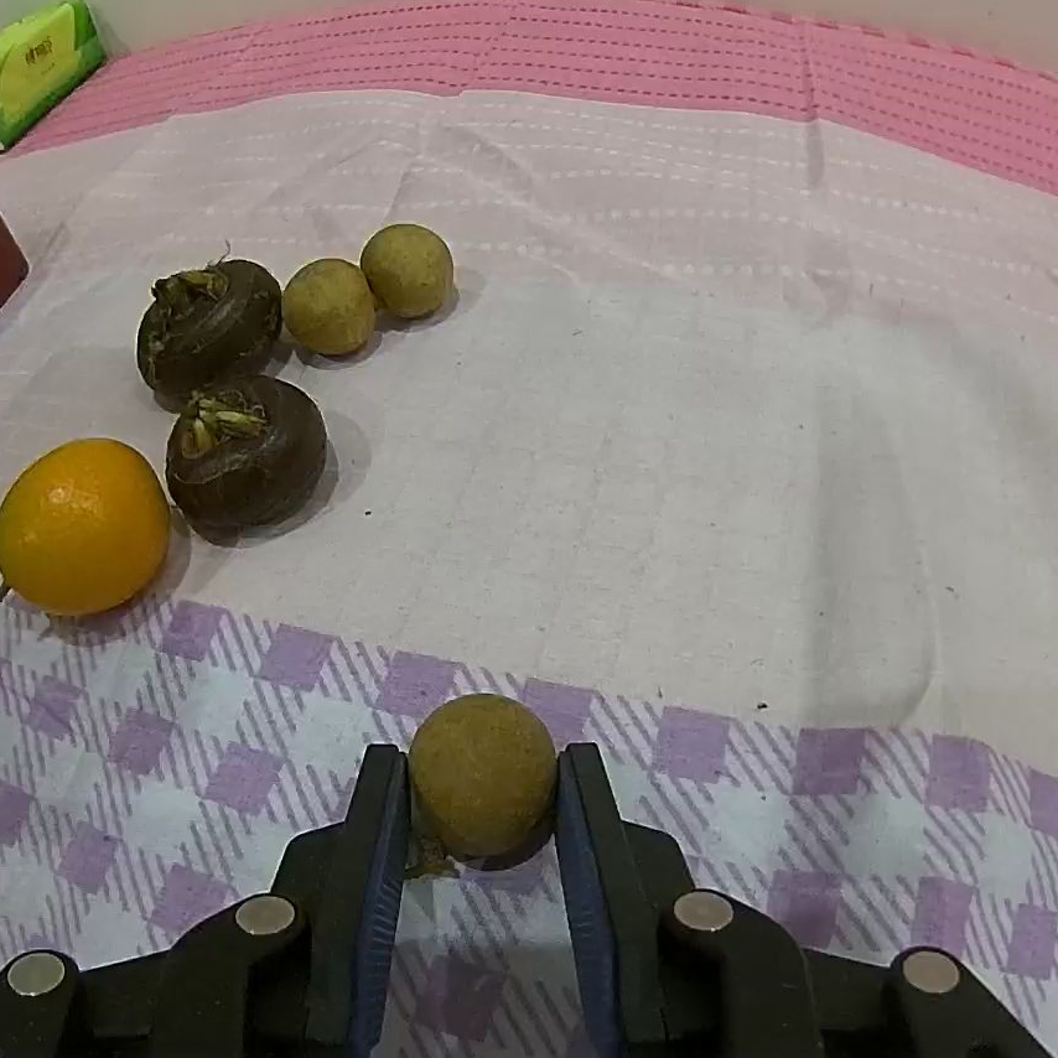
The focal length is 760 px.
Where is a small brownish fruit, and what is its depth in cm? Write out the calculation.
Location: (480, 760)
Edge pixels: (471, 859), (489, 694)
Apparent span = √((489 − 471)² + (859 − 694)²) = 166 px
Actual span ≈ 2.6 cm
Distance = focal length × actual span ÷ apparent span = 760 × 2.6 ÷ 166 = 11.9 cm
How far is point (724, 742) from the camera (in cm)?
12.8
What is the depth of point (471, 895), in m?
0.120
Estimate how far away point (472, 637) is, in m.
0.145
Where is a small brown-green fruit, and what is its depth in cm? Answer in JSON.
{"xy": [410, 273], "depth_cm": 18.2}
